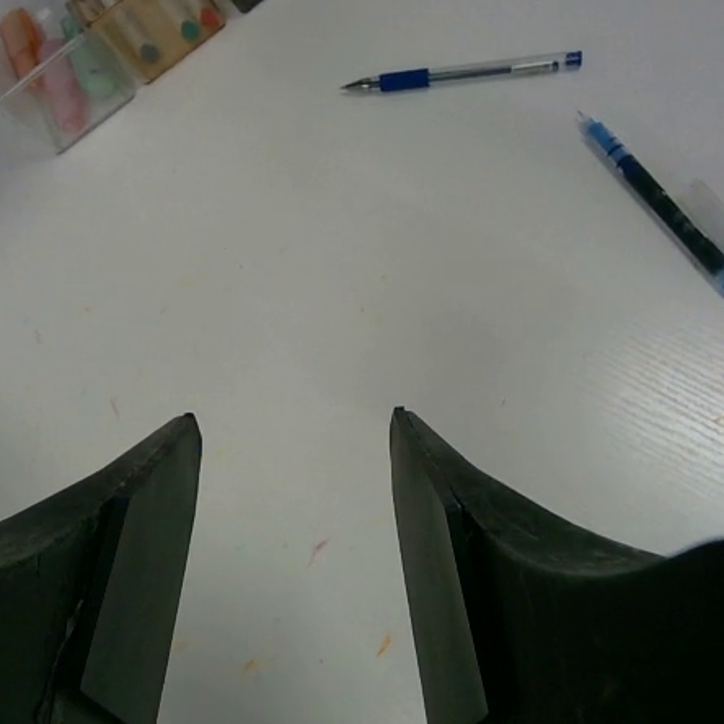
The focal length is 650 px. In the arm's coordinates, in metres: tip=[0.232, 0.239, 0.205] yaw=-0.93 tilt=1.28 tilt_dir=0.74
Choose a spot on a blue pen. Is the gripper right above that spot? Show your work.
Blue pen: pixel (644, 185)
Going straight down, the gripper lands at: (428, 517)
Gap right in the picture ~ 0.121 m
Gap up in the picture ~ 0.151 m
Picture right, in the arm's axes = (cos(yaw), sin(yaw)) = (cos(-0.93), sin(-0.93)) = (0.598, -0.802)
Picture up, in the arm's axes = (-sin(yaw), cos(yaw)) = (0.802, 0.598)
Move = gap right * picture right + gap up * picture up = 0.121 * (0.598, -0.802) + 0.151 * (0.802, 0.598) = (0.193, -0.007) m
New position = tip + move = (0.232, 0.239) + (0.193, -0.007) = (0.425, 0.232) m
Distance to move = sqrt(0.193**2 + (-0.007)**2) = 0.193 m
Lined up (within 0.02 m)? 0.193 >= 0.02, so no
